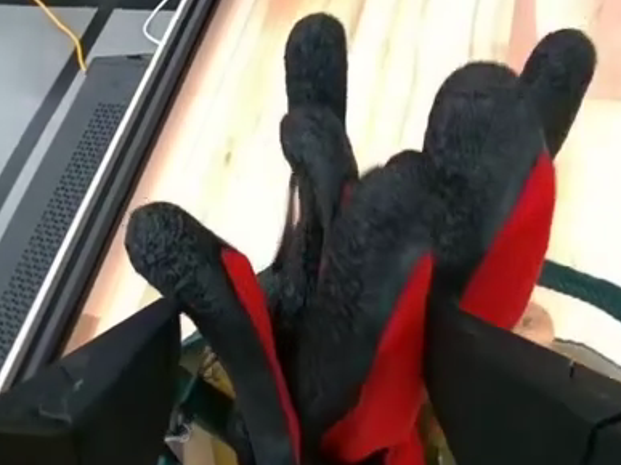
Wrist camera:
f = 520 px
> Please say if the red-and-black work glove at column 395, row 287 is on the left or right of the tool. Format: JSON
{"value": "right"}
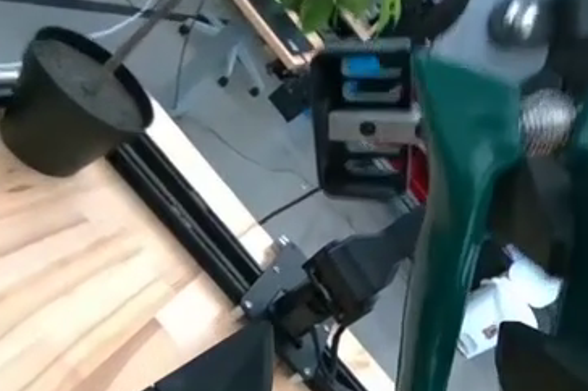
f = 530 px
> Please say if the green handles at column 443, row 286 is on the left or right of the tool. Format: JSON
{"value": "right"}
